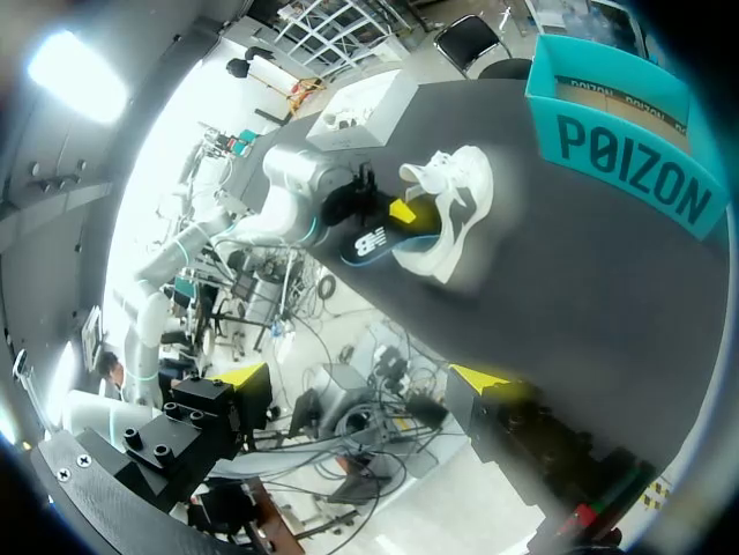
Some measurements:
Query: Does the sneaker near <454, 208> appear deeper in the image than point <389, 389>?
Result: no
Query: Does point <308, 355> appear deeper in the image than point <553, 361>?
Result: yes
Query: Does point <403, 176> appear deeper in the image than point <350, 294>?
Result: no
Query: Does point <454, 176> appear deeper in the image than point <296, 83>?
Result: no
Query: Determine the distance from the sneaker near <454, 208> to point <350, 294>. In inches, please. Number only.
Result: 54.0
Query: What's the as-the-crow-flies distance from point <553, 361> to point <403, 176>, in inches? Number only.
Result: 14.8
